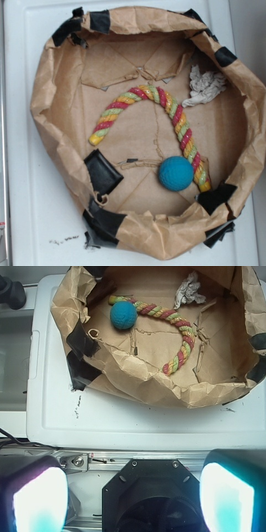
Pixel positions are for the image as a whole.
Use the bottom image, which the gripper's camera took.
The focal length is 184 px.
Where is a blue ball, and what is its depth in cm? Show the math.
Pixel: (123, 315)
Opposite edges: (109, 315), (137, 315)
Size in pixels = 137 - 109 = 28 px
Real size: about 4.2 cm
Depth = focal length * real size / size in pixels = 184 * 4.2 / 28 = 27.6 cm
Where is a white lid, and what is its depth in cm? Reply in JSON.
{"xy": [147, 424], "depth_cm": 28.6}
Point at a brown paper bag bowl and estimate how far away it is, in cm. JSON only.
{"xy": [126, 382], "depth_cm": 20.1}
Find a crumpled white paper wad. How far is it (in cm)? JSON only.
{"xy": [188, 289], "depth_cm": 27.4}
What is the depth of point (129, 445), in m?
0.283
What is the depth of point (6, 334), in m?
0.311
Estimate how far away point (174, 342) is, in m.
0.296
